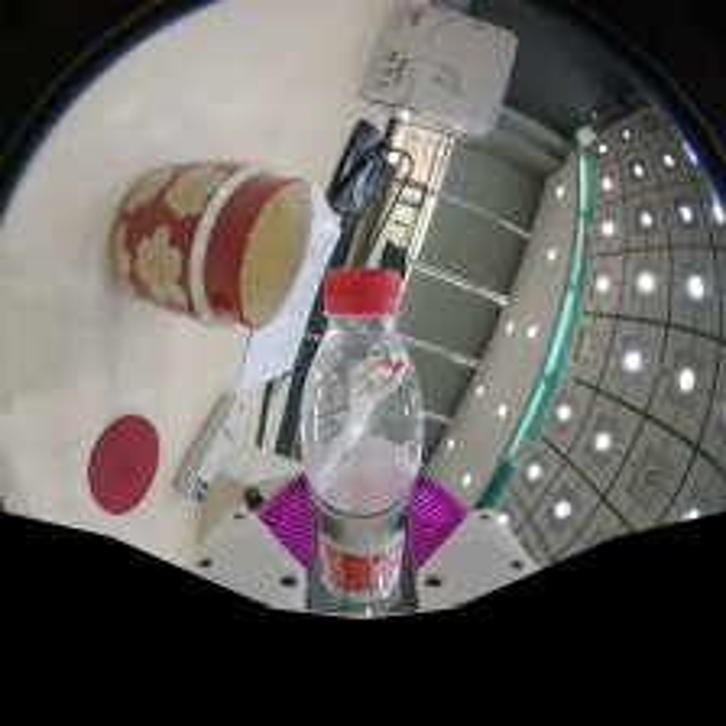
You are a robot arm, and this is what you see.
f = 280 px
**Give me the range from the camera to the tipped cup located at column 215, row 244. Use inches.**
around 3.6in

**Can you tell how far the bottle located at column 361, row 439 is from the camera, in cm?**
around 9.8cm

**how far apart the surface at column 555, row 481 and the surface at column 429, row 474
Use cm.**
around 377.9cm

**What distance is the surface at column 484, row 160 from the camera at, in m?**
around 3.738m

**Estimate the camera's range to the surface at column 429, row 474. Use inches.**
around 221.9in

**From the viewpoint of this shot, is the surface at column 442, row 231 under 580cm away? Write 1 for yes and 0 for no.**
1

